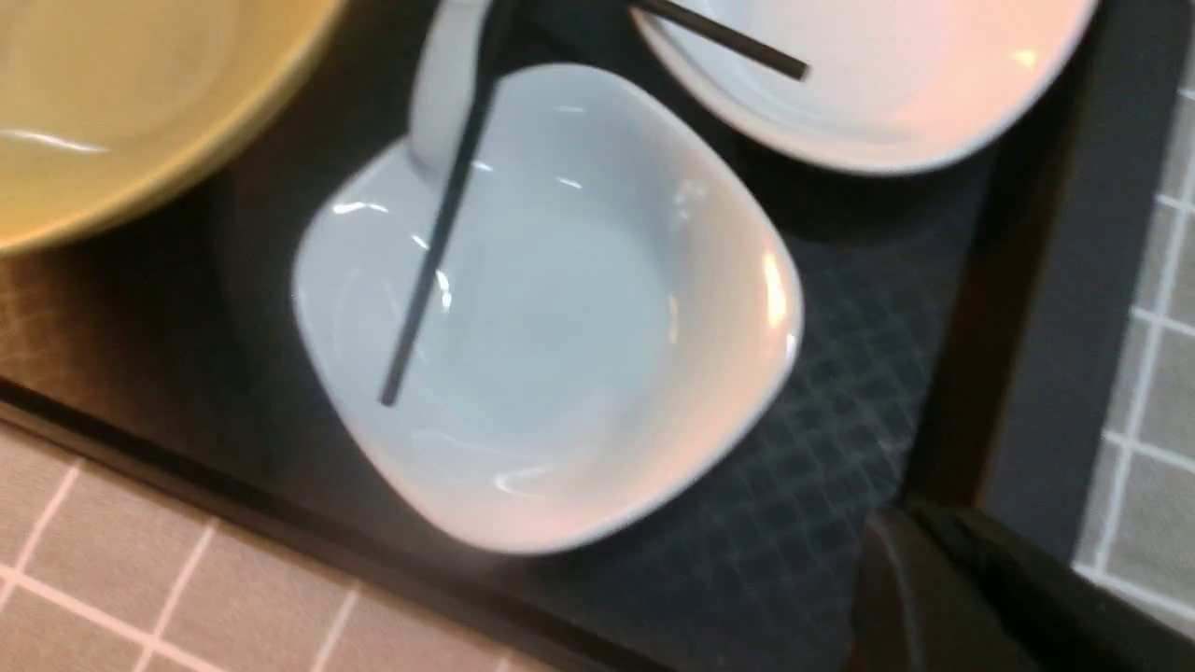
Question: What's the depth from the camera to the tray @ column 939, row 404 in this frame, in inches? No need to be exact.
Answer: 10 in

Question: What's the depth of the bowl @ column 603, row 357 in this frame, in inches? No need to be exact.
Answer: 10 in

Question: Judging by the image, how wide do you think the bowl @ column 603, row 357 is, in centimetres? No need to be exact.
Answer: 13 cm

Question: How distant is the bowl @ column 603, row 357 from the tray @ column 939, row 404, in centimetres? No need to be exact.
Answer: 10 cm

